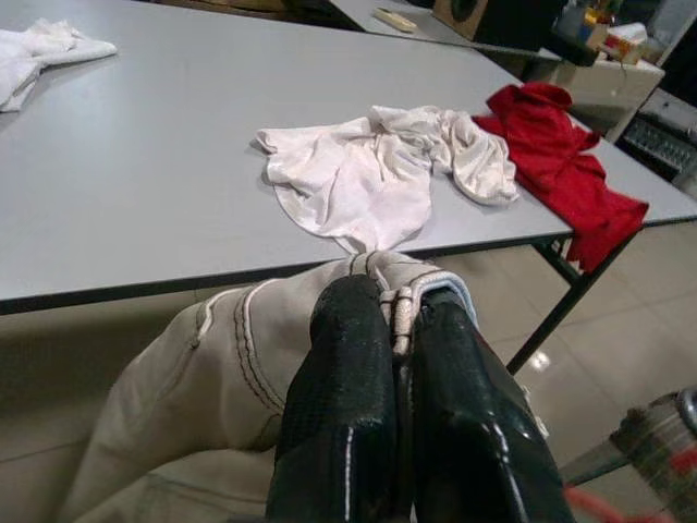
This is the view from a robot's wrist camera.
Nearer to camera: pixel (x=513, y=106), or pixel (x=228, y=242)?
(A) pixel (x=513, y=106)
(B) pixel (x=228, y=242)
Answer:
(B) pixel (x=228, y=242)
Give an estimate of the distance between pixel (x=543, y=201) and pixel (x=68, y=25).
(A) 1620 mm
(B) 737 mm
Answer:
(B) 737 mm
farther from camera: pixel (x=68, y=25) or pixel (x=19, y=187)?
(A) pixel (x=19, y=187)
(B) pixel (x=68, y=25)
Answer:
(B) pixel (x=68, y=25)
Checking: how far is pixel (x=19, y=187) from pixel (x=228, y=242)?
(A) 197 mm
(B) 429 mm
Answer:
(A) 197 mm
